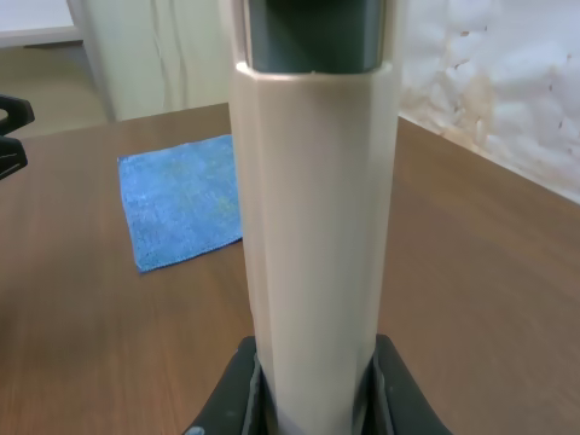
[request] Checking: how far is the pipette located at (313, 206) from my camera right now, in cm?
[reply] It's about 5.7 centimeters away.
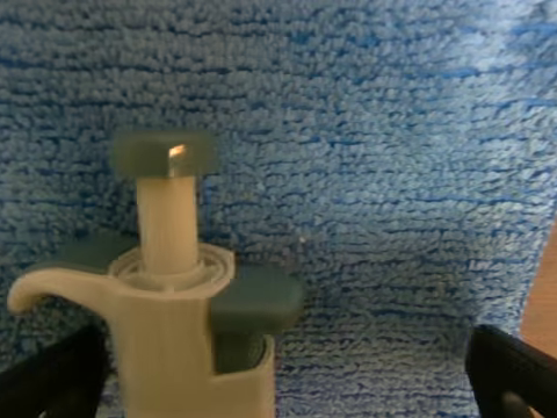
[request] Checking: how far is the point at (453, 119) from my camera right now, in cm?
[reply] It's about 8.4 centimeters away.
